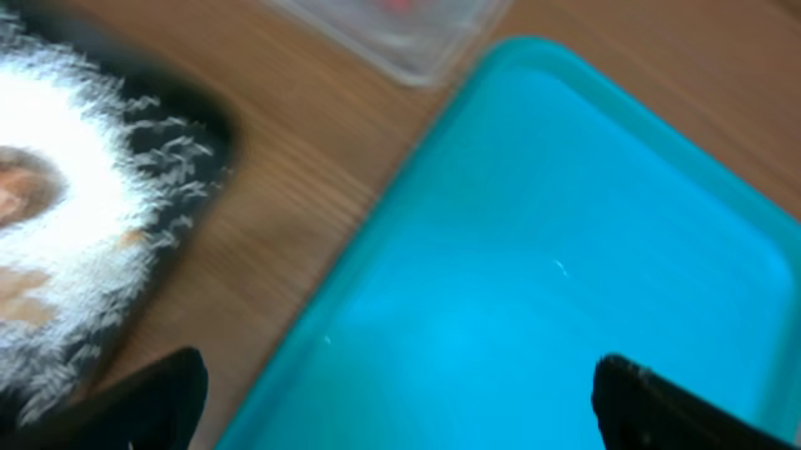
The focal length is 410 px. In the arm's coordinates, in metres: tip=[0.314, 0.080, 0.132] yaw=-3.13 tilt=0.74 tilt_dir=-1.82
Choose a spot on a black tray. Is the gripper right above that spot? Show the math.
Black tray: pixel (51, 24)
Where the gripper would land: (341, 348)
Gap right in the image: about -0.168 m
Gap up in the image: about 0.171 m
Image right, in the arm's axes = (cos(yaw), sin(yaw)) = (cos(-3.13), sin(-3.13)) = (-1.000, -0.012)
Image up, in the arm's axes = (-sin(yaw), cos(yaw)) = (0.012, -1.000)
Move = gap right * image right + gap up * image up = -0.168 * (-1.000, -0.012) + 0.171 * (0.012, -1.000) = (0.170, -0.169) m
New position = tip + move = (0.314, 0.080) + (0.170, -0.169) = (0.484, -0.089) m
Distance to move = sqrt(0.170^2 + (-0.169)^2) = 0.240 m
Lined up (within 0.02 m)? 0.240 >= 0.02, so no
